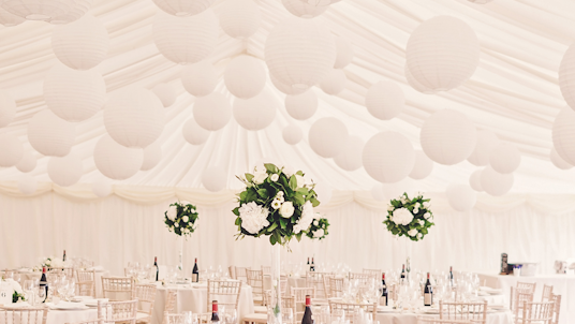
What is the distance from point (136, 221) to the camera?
580 inches

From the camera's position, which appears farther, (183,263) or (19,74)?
(183,263)

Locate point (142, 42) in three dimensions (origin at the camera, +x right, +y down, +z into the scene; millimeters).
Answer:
(-1683, -1382, 8270)

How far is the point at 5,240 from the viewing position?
47.1 ft

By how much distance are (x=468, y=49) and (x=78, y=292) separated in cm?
731

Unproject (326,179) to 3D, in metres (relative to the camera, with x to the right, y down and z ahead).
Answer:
(0.76, 0.35, 13.97)

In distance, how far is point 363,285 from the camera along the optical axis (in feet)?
30.2

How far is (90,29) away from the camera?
15.5 feet

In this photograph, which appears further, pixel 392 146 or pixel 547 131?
pixel 547 131

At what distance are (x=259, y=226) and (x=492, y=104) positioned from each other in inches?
160

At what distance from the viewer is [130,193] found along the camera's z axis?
14.6 meters

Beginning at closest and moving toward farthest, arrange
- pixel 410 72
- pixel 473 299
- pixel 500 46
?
pixel 410 72 → pixel 500 46 → pixel 473 299

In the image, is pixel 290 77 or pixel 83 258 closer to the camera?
pixel 290 77

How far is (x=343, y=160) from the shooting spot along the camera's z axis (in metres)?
8.13

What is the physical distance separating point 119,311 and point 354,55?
13.2 feet

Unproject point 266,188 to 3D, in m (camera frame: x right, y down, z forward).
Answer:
(-0.15, 0.19, 5.12)

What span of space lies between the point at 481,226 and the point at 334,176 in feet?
10.4

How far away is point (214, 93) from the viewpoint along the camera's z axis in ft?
23.6

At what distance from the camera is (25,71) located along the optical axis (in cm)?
763

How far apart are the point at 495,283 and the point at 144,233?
23.0ft

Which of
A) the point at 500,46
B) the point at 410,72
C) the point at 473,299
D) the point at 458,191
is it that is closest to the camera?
the point at 410,72

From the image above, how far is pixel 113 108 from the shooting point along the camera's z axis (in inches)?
216

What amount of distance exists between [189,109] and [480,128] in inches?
208
